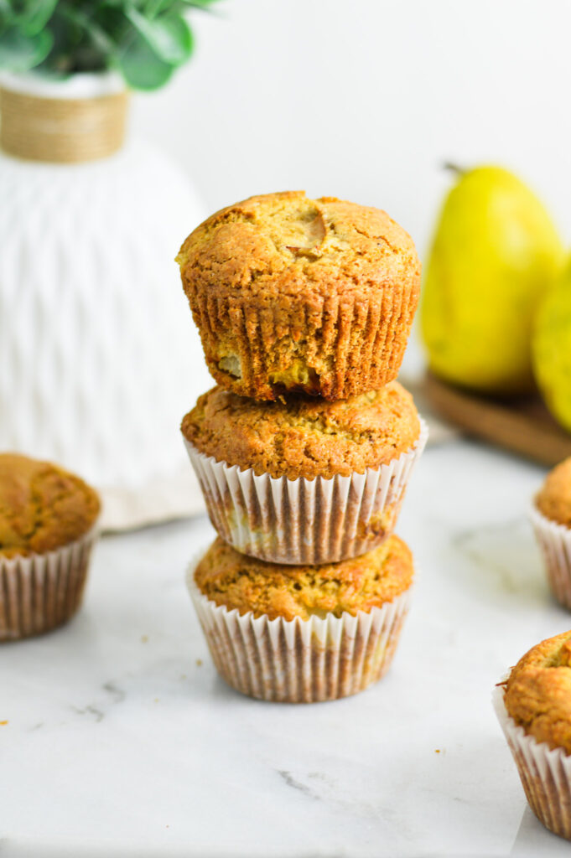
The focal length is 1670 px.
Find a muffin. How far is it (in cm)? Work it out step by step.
Location: (300, 296)
Edges: (182, 279), (414, 310)
Size in pixels = sqrt((414 - 182)**2 + (310 - 279)**2) = 234 px
True size ~ 6.8 cm
Distance from the camera = focal length * true size / size in pixels = 1670 * 6.8 / 234 = 48.5 cm
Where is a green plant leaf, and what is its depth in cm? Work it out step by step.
Location: (164, 35)
Edges: (127, 9), (190, 54)
Size in pixels = sqrt((190 - 127)**2 + (54 - 9)**2) = 77 px
True size ~ 2.9 cm
Distance from the camera = focal length * true size / size in pixels = 1670 * 2.9 / 77 = 62.9 cm
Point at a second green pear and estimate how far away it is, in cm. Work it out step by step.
Location: (488, 281)
Edges: (475, 390), (500, 168)
Size in pixels = sqrt((500 - 475)**2 + (390 - 168)**2) = 223 px
True size ~ 9.4 cm
Distance from the camera = focal length * true size / size in pixels = 1670 * 9.4 / 223 = 70.4 cm
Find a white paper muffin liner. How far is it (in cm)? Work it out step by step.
Location: (305, 508)
Edges: (209, 511), (399, 506)
Size in pixels = sqrt((399 - 209)**2 + (511 - 506)**2) = 190 px
True size ~ 5.8 cm
Distance from the camera = focal length * true size / size in pixels = 1670 * 5.8 / 190 = 51.0 cm
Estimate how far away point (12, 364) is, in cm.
63.3
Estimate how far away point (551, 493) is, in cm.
58.4
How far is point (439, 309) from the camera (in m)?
0.716
